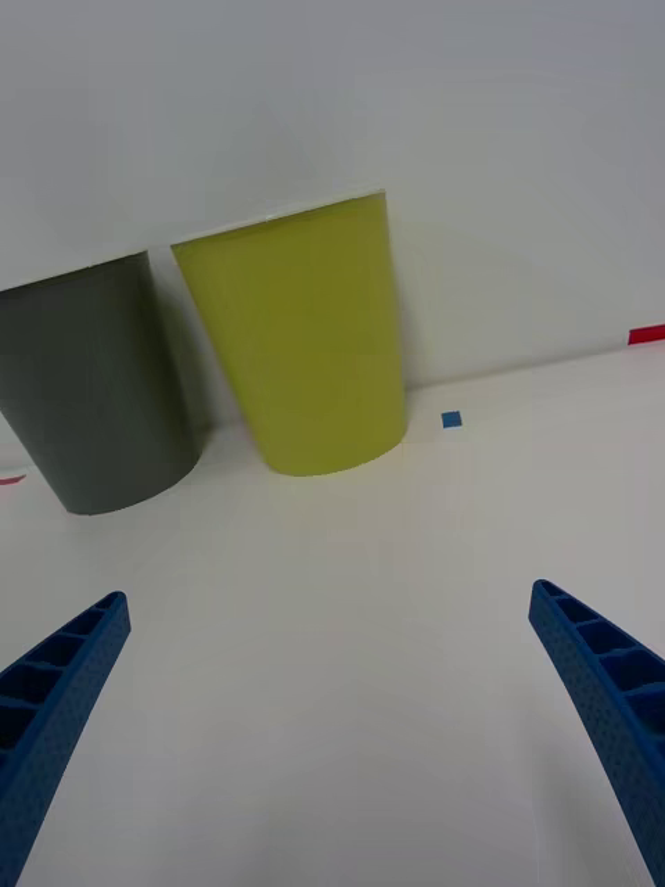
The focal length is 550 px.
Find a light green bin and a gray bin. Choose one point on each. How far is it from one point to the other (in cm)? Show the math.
Light green bin: pixel (313, 338), depth ≈ 44.4 cm
Gray bin: pixel (96, 380), depth ≈ 48.5 cm
Offset across the image ≈ 19.8 cm
Depth offset = 48.5 - 44.4 = 4.1 cm
Distance = sqrt(offset across the image^2 + depth offset^2) = sqrt(19.8^2 + 4.1^2) = 20.2 cm
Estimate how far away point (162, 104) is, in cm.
52.3
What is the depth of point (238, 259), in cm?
40.8
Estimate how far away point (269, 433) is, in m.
0.508
